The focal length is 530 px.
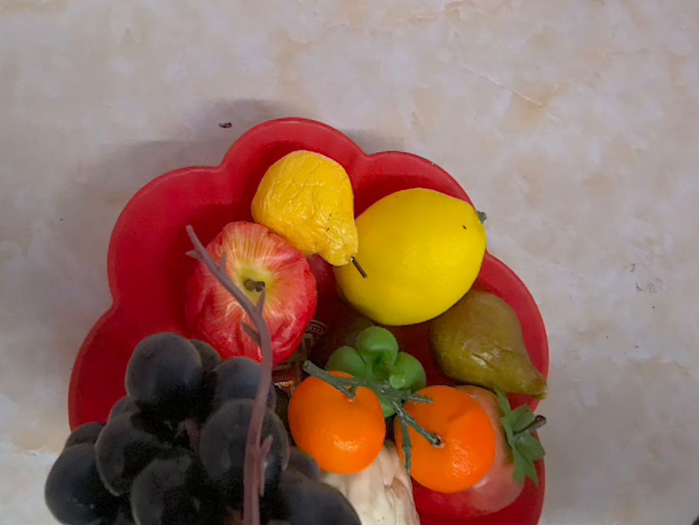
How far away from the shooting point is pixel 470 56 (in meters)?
0.43

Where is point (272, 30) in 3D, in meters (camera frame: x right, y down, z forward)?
(-0.056, -0.152, 0.368)

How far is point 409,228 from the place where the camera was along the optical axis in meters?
0.28

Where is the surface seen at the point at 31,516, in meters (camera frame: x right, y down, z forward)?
(-0.160, 0.120, 0.239)

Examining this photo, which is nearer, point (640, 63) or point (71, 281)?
point (71, 281)

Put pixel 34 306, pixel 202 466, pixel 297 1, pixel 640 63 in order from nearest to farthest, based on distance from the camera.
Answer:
1. pixel 202 466
2. pixel 34 306
3. pixel 297 1
4. pixel 640 63

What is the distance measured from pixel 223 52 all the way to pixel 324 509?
31.3cm

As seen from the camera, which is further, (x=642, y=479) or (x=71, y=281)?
(x=642, y=479)

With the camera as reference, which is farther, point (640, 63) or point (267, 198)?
point (640, 63)

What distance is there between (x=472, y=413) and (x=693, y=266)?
30.0cm

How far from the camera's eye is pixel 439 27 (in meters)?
0.43

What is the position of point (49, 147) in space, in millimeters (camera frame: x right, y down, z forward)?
(-177, -64, 284)

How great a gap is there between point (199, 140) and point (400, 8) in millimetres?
194

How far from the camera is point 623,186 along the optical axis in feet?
1.51

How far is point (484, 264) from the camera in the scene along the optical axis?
0.33 m

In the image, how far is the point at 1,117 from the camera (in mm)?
276

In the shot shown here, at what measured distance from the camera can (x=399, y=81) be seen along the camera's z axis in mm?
401

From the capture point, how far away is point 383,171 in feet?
1.04

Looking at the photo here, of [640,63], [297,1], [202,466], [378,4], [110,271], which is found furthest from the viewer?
[640,63]

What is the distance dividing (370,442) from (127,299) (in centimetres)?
12.8

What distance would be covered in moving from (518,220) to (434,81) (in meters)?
0.11

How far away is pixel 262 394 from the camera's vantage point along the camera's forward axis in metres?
0.11

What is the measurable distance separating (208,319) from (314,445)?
0.237 ft
